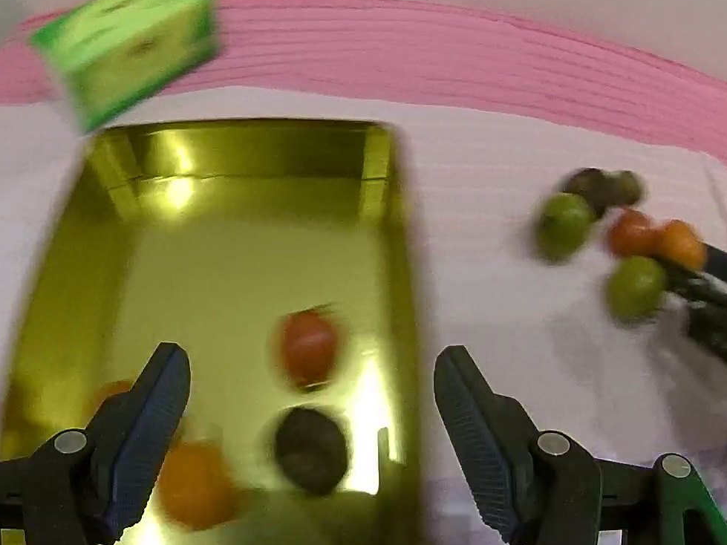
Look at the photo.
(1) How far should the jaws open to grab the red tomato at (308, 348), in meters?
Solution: ~0.028 meters
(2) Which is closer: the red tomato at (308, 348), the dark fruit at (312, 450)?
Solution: The dark fruit
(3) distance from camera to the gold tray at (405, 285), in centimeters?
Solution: ~20.0 centimeters
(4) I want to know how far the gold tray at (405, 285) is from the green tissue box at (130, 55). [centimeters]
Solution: ~24.7 centimeters
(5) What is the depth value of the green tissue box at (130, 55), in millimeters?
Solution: ~295 millimeters
